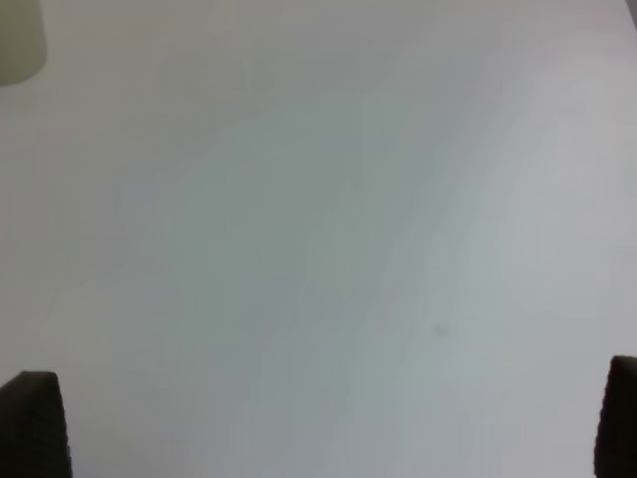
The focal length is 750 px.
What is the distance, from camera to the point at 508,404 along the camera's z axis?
0.39 meters

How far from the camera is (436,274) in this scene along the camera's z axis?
0.43 metres

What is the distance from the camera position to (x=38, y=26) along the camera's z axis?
0.46m

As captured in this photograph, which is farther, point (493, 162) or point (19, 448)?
point (493, 162)

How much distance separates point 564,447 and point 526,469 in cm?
2.5

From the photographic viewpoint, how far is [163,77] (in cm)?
50.4

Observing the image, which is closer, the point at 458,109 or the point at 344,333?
the point at 344,333

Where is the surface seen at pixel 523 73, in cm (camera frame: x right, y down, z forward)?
(14.8, -12.0, 55.3)

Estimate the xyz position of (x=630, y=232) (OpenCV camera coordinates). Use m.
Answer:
(0.192, -0.004, 0.470)

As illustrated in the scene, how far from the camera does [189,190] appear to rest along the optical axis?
0.45m

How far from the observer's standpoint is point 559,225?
0.47 meters

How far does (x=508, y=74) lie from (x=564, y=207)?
125mm

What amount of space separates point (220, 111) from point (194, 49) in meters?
0.06

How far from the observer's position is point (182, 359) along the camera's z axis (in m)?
0.38

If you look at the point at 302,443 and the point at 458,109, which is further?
the point at 458,109

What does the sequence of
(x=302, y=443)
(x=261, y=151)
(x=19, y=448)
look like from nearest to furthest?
(x=19, y=448) < (x=302, y=443) < (x=261, y=151)

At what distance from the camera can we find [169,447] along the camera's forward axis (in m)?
0.36

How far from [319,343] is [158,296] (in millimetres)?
90

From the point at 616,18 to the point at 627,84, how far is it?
81 millimetres

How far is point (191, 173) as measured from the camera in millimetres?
458

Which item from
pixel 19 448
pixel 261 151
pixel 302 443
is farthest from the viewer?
pixel 261 151

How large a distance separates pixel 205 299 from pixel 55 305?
0.251 ft

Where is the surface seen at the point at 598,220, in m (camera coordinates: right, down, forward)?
(0.174, -0.012, 0.474)
